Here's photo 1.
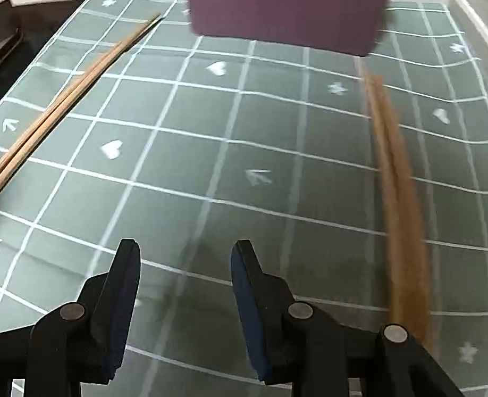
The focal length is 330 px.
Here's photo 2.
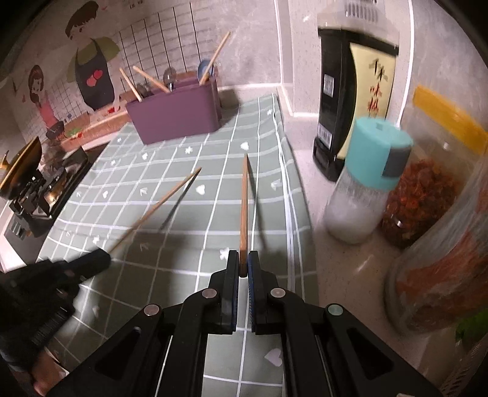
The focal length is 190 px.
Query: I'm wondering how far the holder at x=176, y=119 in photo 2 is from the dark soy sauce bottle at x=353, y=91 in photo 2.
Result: Going straight from the dark soy sauce bottle at x=353, y=91 in photo 2 to the holder at x=176, y=119 in photo 2 covers 306 millimetres.
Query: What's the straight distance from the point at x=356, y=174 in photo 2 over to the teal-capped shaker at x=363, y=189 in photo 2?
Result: distance from the point at x=356, y=174 in photo 2 to the teal-capped shaker at x=363, y=189 in photo 2 is roughly 14 millimetres
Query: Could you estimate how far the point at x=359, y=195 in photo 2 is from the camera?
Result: The point at x=359, y=195 in photo 2 has a depth from the camera of 131 millimetres.
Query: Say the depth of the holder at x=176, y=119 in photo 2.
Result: The z-distance from the camera to the holder at x=176, y=119 in photo 2 is 319 millimetres.
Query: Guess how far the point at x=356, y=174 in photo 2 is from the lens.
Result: In camera coordinates, the point at x=356, y=174 in photo 2 has a depth of 123 millimetres.
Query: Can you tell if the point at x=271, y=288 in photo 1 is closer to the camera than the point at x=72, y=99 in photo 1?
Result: yes
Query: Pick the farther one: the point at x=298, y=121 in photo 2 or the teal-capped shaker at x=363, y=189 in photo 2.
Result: Of the point at x=298, y=121 in photo 2 and the teal-capped shaker at x=363, y=189 in photo 2, the one with the larger depth is the point at x=298, y=121 in photo 2.
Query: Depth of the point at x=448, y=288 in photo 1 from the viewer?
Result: Along the camera's viewing axis, the point at x=448, y=288 in photo 1 is 169 millimetres out.
